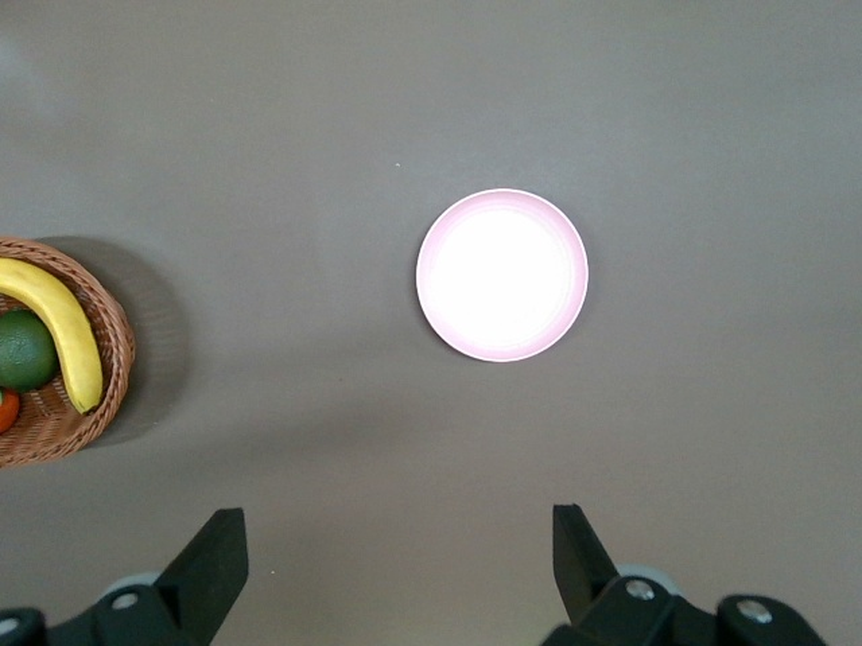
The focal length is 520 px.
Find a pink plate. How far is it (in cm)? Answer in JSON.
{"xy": [503, 276], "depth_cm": 61.5}
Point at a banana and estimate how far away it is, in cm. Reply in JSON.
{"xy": [61, 330], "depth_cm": 55.2}
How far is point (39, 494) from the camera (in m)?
0.637
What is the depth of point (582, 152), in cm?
60.5
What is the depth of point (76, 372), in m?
0.554
